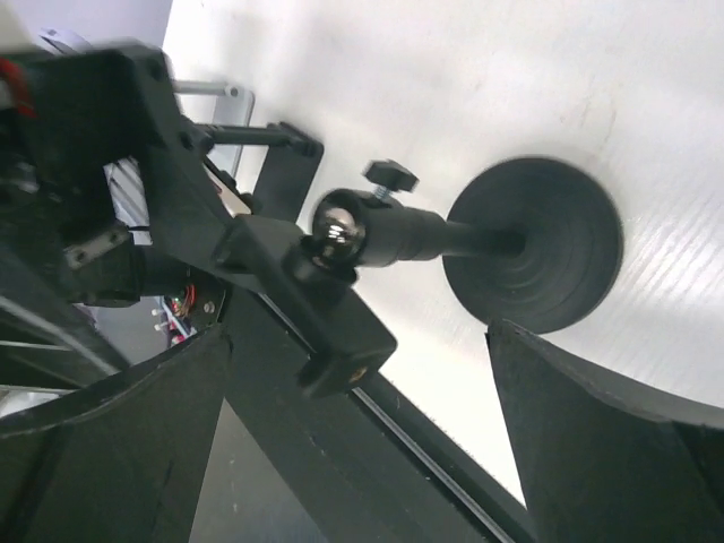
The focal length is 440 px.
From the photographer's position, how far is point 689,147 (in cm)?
22.7

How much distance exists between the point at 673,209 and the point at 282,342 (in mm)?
340

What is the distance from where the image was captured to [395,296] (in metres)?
0.353

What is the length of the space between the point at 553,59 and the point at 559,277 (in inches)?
5.39

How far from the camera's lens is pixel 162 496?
0.316 ft

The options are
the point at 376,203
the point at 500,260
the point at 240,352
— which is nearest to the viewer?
the point at 376,203

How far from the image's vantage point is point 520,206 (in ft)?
0.893

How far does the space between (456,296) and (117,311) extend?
24.96 inches

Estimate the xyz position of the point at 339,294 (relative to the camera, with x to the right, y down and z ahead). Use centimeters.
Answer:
(-0.8, 0.6, 15.9)

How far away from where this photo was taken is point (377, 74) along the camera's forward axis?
365 mm

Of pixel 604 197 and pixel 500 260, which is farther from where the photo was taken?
pixel 500 260

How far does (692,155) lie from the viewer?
0.226 meters

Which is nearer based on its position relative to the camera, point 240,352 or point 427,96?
point 427,96

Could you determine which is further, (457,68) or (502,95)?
(457,68)

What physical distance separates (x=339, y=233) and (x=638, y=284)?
187 millimetres

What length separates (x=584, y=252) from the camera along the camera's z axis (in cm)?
24.9

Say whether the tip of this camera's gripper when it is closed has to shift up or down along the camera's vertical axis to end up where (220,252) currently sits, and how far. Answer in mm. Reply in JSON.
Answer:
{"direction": "up", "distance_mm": 27}

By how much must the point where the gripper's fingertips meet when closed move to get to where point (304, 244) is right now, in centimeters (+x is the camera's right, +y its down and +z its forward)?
(-1.9, -2.9, 0.7)

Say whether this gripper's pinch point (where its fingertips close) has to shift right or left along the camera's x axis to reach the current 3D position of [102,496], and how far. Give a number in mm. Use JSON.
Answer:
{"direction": "left", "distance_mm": 43}

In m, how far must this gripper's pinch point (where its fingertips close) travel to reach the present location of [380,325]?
0.017

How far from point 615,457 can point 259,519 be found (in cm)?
47.6

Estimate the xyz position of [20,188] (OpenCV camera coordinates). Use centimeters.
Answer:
(-13.9, -3.6, 17.7)

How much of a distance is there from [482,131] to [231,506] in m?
0.472

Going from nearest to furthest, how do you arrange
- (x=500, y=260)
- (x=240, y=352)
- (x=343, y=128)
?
(x=500, y=260) → (x=343, y=128) → (x=240, y=352)

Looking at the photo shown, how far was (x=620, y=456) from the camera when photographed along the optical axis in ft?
0.238

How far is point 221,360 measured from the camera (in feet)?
0.451

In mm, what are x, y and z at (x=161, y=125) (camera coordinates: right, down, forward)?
(-90, -68, 194)
